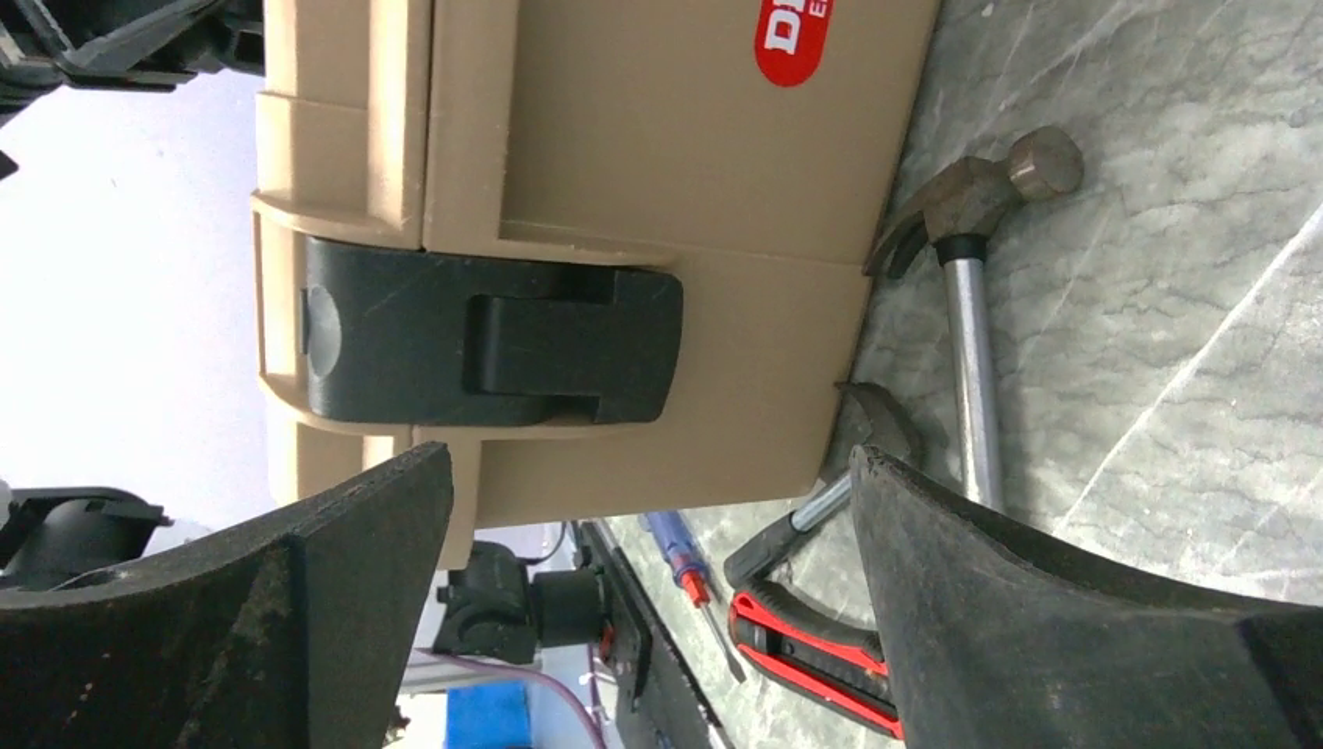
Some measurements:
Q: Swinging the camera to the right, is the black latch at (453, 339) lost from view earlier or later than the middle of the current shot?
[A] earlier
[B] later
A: A
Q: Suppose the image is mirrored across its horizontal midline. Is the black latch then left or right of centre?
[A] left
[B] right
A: A
